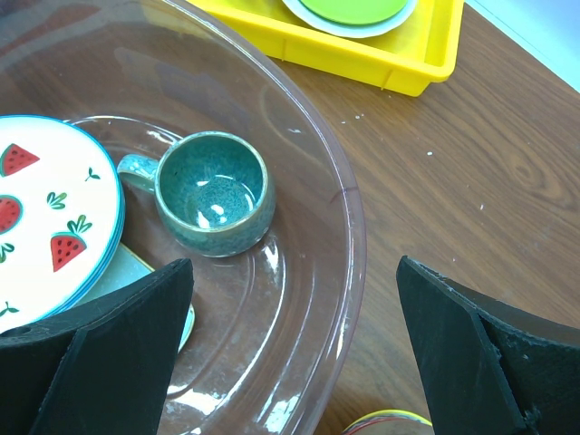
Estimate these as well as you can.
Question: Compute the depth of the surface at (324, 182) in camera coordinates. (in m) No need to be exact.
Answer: 0.24

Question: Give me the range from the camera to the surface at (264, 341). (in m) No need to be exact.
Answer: 0.35

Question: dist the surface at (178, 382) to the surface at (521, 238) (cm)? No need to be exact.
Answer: 39

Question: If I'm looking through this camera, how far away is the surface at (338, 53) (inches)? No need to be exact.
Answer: 15

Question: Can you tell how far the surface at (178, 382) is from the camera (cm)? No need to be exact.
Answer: 33

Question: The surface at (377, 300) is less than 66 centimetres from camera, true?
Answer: Yes

